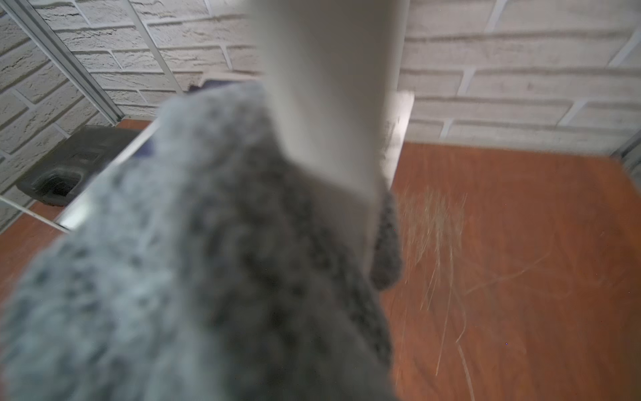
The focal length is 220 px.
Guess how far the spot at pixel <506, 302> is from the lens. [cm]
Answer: 28.0 centimetres
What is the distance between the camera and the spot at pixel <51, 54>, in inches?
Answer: 19.6 inches
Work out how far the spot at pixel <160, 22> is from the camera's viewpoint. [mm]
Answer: 422 millimetres
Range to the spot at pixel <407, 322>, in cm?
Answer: 28.3 centimetres
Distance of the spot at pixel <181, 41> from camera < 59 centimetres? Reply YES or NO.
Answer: YES
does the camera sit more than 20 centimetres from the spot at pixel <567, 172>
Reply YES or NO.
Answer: YES
